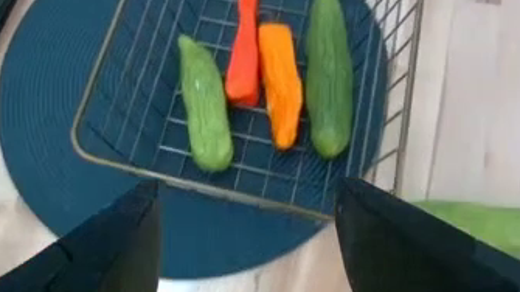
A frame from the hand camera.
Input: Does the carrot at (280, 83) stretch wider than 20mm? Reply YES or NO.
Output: YES
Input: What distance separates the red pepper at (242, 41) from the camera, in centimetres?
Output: It's about 47.1cm away.
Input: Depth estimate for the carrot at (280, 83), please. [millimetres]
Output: Roughly 453mm.
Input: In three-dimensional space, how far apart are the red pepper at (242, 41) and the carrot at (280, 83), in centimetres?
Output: Around 5.5cm.
